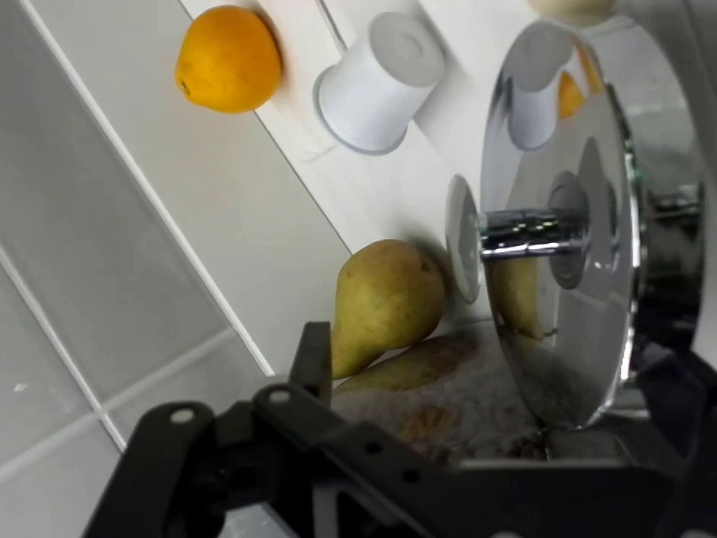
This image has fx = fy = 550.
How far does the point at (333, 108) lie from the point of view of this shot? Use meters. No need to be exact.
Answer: Somewhere near 0.25 meters.
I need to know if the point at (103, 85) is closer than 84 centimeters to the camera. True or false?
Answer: true
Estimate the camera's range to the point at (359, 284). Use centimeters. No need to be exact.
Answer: Its depth is about 32 centimeters.
